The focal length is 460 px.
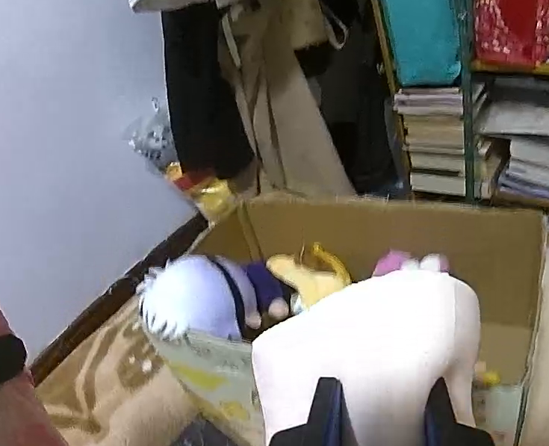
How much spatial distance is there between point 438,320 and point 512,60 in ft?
2.875

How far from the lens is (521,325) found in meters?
0.316

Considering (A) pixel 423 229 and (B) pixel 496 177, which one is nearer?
(A) pixel 423 229

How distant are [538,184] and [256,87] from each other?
69.9cm

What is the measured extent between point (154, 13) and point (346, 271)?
1130mm

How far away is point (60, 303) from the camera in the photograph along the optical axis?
119.6 cm

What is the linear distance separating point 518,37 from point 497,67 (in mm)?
81

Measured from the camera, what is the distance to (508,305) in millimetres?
312

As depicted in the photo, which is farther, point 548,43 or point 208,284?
point 548,43

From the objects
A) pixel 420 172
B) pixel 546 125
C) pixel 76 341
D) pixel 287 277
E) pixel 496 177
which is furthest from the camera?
pixel 76 341

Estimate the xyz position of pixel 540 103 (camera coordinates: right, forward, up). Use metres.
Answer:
(0.562, 0.864, 0.279)

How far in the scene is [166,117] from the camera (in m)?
1.200

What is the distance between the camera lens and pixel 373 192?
1.331m

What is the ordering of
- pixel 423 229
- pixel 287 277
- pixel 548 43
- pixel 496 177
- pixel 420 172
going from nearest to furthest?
pixel 423 229, pixel 287 277, pixel 548 43, pixel 496 177, pixel 420 172

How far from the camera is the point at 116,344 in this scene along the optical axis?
1.618 feet

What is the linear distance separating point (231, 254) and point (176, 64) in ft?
2.558

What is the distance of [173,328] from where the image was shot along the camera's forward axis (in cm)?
27.1

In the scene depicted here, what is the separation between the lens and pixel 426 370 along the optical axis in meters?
0.106

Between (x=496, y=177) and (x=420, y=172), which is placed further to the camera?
(x=420, y=172)

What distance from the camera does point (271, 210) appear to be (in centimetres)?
38.0

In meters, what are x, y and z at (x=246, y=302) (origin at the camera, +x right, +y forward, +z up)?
(-0.019, 0.292, -0.050)

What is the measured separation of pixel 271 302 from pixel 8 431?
0.624ft

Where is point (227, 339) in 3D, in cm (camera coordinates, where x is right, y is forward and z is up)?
(-2.8, 25.2, -6.4)
